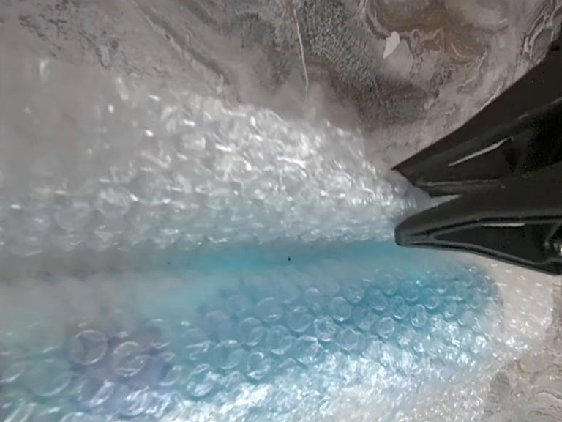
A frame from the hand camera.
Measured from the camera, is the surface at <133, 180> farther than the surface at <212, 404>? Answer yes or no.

Yes

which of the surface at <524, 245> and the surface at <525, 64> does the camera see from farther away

surface at <525, 64>

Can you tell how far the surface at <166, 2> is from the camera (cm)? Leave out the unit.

18.5

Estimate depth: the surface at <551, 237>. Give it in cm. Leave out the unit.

17.0

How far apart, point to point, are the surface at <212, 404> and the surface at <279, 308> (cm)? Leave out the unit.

4.2

